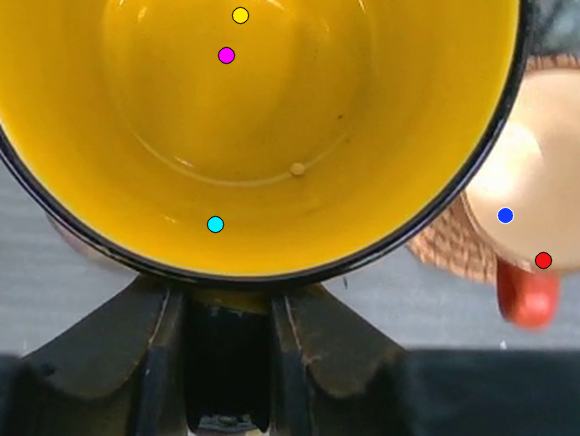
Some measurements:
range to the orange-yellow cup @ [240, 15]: 13 centimetres.
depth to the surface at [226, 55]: 13 centimetres.
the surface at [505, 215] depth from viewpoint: 21 centimetres.
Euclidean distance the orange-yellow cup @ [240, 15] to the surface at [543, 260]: 13 centimetres.
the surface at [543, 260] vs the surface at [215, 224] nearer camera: The surface at [215, 224].
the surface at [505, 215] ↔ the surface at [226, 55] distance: 12 centimetres.
